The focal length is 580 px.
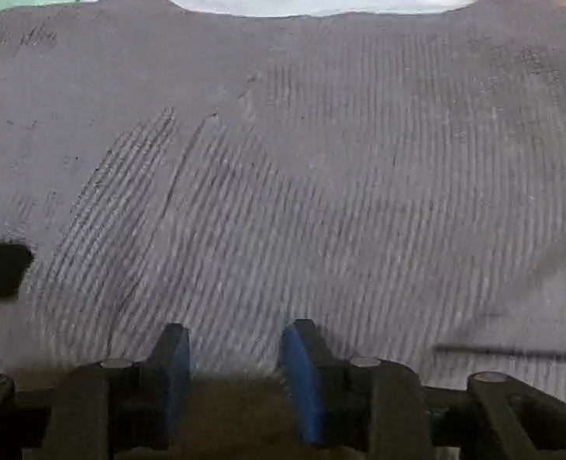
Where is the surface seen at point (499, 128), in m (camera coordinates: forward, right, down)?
(0.162, 0.065, -0.030)

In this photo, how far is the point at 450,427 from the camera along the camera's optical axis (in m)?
0.09

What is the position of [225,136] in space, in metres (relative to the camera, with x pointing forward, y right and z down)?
(0.172, -0.017, -0.028)

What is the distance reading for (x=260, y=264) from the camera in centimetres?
14.5

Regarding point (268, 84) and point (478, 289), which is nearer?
point (478, 289)

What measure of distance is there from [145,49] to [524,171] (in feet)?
0.51

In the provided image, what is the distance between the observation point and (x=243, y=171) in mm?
163

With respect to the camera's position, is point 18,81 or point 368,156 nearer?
point 368,156

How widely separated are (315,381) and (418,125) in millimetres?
98

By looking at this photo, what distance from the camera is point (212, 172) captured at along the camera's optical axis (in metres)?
0.16

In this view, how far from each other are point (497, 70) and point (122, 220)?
0.13 m

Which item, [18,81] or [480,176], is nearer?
[480,176]

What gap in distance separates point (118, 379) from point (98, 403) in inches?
0.40

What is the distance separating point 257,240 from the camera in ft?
0.49

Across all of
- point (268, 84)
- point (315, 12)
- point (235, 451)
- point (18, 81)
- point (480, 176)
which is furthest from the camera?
point (315, 12)

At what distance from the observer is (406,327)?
13.5cm

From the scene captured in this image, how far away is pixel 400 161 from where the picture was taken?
0.16 metres

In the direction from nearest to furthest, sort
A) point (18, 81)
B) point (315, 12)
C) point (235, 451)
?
1. point (235, 451)
2. point (18, 81)
3. point (315, 12)

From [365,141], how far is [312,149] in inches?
0.63

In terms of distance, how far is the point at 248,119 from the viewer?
178 mm

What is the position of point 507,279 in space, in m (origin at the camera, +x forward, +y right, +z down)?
(0.138, 0.057, 0.013)

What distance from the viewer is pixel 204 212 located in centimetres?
15.5
